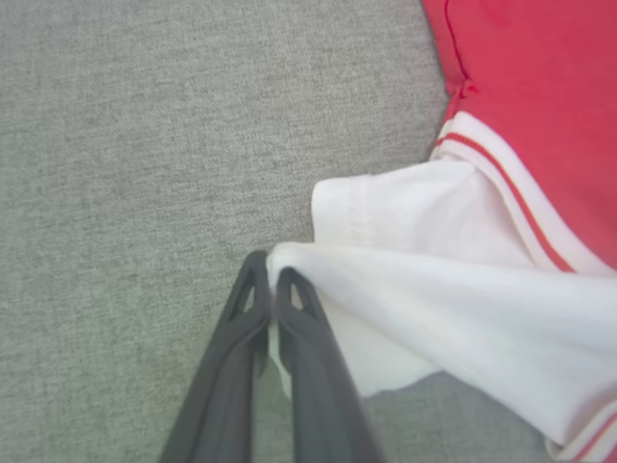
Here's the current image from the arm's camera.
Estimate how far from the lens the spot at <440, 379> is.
Roughly 117 mm

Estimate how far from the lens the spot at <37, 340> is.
Roughly 114 mm

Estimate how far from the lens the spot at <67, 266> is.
Roughly 120 mm

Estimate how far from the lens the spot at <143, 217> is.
Roughly 124 mm

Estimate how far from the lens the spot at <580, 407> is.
Roughly 108 mm

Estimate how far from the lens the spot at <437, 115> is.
Roughly 136 mm

